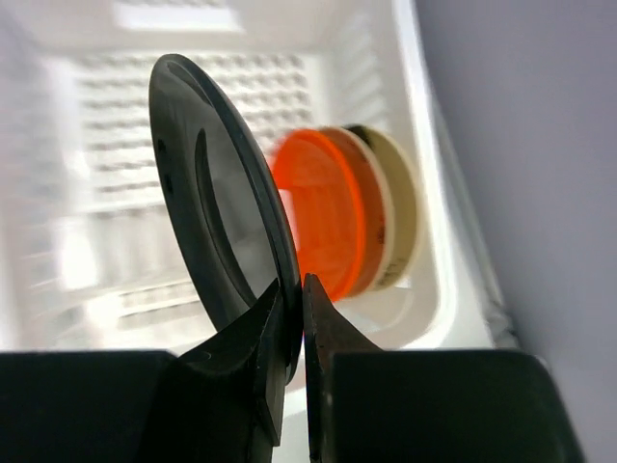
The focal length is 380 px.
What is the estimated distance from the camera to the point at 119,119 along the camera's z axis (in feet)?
1.18

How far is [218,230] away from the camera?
210 mm

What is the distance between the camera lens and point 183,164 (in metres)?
0.21

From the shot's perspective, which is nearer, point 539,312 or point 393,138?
point 393,138

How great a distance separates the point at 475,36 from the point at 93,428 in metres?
0.50

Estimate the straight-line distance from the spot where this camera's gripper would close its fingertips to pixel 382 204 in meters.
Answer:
0.15

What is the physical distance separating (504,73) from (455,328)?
0.30m

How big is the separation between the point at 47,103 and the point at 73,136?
3.5 cm

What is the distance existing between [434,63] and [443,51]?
2.2 cm

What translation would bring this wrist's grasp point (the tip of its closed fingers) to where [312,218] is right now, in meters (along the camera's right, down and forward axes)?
(0.007, -0.033, 0.185)

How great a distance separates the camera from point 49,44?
1.049ft

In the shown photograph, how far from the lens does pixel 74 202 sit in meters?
0.34

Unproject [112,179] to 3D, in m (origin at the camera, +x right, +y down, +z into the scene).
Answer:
(-0.186, -0.051, 0.356)

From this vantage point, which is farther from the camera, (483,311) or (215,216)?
(483,311)

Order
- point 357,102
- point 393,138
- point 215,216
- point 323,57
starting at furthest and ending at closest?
point 323,57 → point 357,102 → point 393,138 → point 215,216

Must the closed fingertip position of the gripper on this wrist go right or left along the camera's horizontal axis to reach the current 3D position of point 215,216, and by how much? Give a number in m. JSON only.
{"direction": "left", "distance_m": 0.047}

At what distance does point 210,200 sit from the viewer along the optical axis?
0.21 m

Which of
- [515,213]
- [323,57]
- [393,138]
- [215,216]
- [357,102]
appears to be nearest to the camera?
[215,216]

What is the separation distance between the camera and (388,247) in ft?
0.93

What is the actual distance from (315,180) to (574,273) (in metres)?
0.32

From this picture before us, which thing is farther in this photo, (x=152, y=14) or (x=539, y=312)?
(x=539, y=312)

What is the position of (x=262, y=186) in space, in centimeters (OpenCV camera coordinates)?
(-1.5, -1.5, 12.2)

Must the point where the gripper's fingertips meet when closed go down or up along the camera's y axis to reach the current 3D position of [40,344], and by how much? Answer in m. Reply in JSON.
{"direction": "down", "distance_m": 0.052}

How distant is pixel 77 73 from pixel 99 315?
219 mm

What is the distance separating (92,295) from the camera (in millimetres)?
335

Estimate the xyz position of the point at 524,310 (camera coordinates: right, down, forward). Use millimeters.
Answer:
(288, 102, 506)

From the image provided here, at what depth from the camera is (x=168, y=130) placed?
0.20 m
